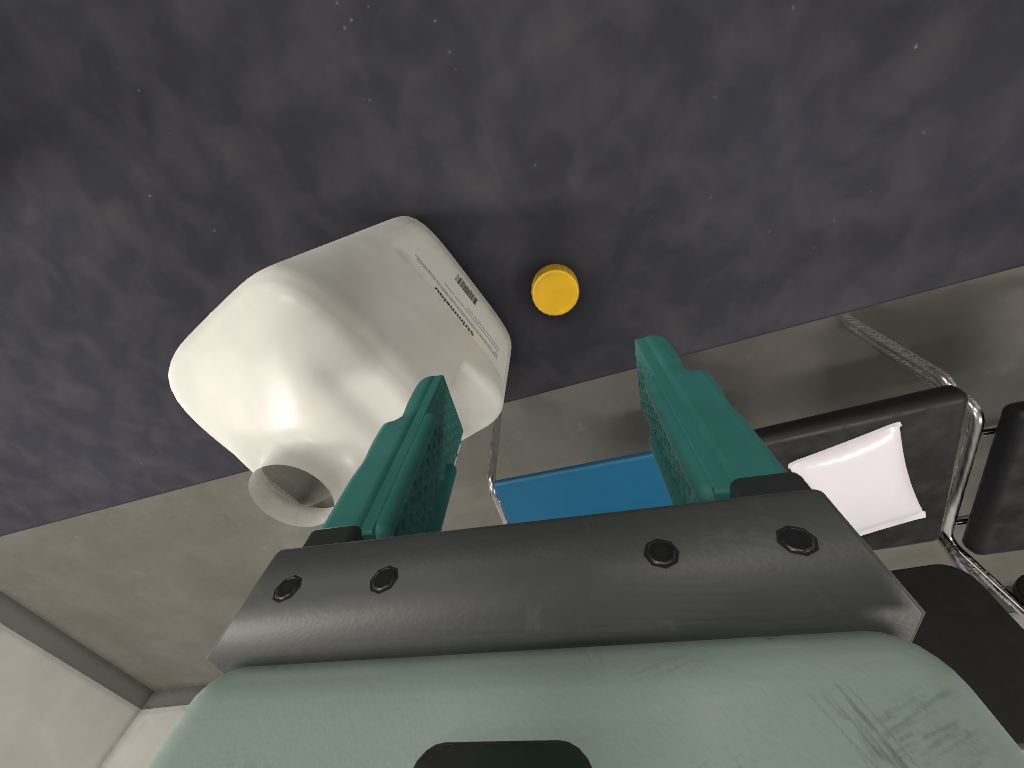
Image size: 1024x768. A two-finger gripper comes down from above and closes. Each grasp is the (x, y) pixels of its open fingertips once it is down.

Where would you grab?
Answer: [[531, 268], [576, 307]]

